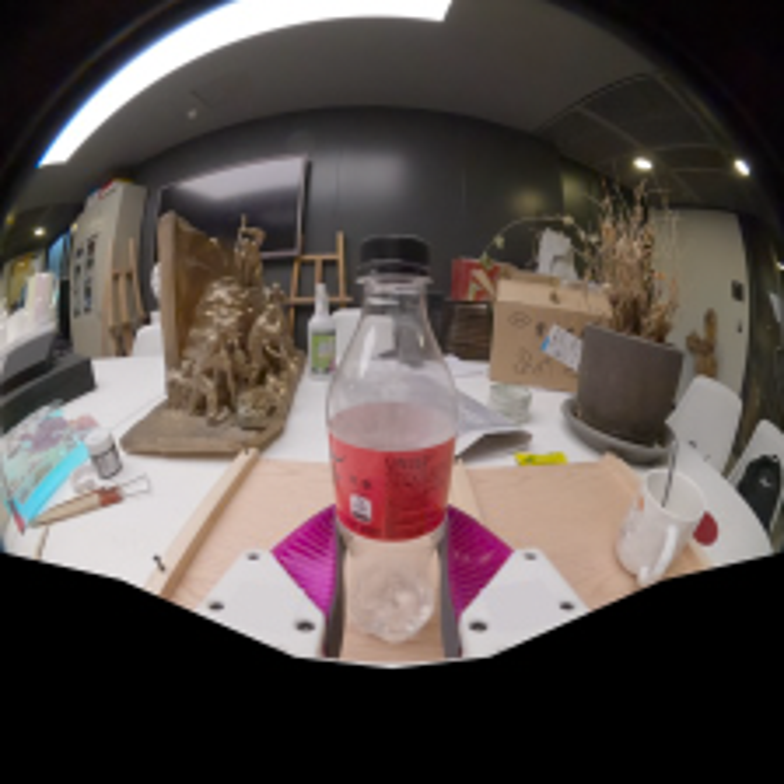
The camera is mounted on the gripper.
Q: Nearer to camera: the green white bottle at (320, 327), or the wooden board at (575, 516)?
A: the wooden board
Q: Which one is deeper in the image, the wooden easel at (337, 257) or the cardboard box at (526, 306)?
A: the wooden easel
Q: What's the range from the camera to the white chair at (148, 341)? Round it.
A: 56 in
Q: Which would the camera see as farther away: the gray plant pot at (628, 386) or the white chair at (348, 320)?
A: the white chair
